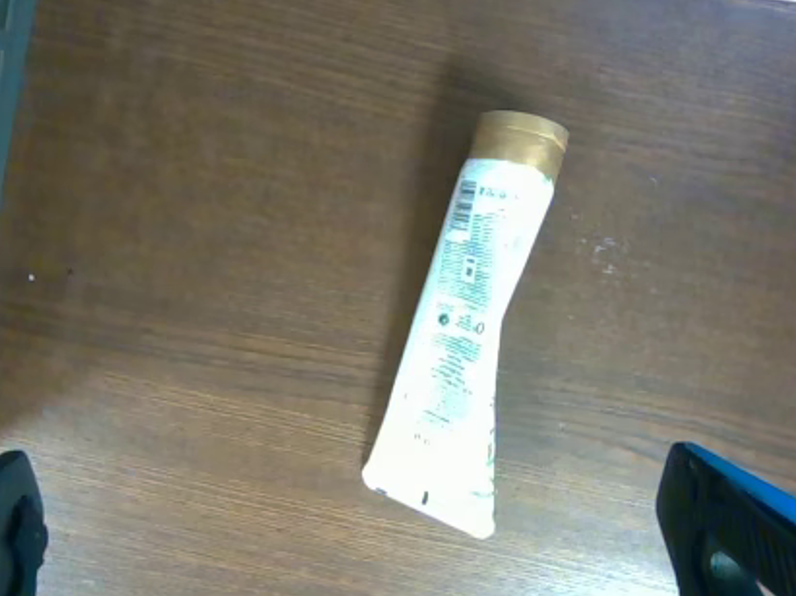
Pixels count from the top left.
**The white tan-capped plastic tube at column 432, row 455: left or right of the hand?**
right

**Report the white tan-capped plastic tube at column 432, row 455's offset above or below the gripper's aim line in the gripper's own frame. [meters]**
0.16 down

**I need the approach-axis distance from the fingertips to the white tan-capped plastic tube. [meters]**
0.18

